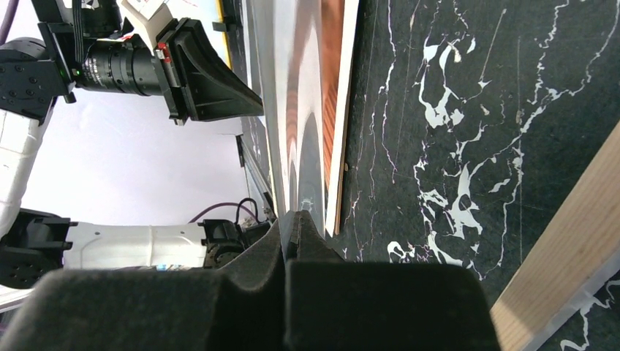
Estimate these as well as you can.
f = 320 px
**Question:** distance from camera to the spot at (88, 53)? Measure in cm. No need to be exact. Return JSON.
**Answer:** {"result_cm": 33}

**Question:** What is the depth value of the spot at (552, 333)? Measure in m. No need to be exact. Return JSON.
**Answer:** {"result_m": 0.12}

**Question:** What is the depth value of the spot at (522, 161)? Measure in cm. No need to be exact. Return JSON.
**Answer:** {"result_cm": 12}

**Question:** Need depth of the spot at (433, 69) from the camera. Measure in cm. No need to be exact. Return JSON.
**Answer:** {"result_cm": 15}

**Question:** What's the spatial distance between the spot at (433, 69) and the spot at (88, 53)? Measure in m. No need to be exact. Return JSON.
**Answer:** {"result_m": 0.35}

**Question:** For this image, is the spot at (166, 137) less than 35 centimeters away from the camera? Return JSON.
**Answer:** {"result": false}

